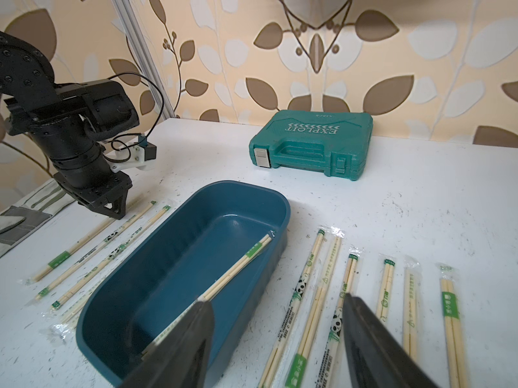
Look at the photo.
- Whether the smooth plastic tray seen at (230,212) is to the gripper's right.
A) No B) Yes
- A
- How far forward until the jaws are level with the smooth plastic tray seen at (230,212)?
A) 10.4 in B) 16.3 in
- A
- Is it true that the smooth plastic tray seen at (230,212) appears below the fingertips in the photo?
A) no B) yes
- A
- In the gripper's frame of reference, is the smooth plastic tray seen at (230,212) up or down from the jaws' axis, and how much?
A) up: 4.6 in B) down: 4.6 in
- B
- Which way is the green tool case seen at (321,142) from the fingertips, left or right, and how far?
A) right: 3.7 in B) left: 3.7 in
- A
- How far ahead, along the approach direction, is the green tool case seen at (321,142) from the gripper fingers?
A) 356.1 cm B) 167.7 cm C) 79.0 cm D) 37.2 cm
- D
